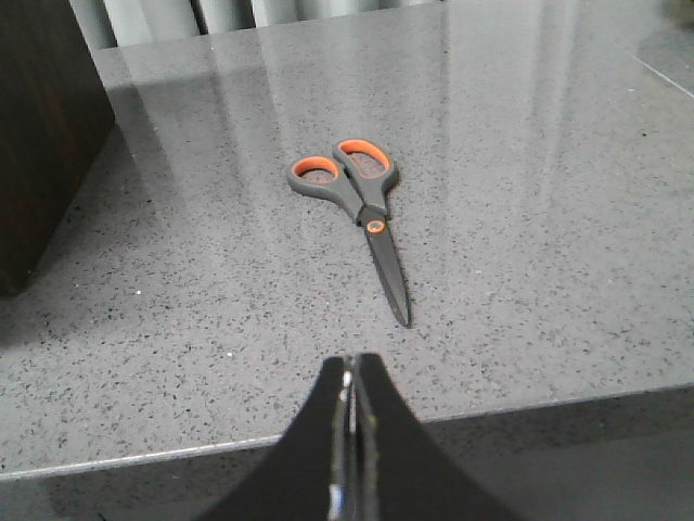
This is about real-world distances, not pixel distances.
Point x=65, y=460 and point x=614, y=129 sit about 16.5 in from each other.
Point x=135, y=88 and point x=290, y=132 sit about 9.5 in from each other.
Point x=421, y=104 and point x=496, y=406 sit about 12.8 in from each other.
Comparing how far point x=614, y=129 and point x=65, y=460 are from the camera, the farther is point x=614, y=129.
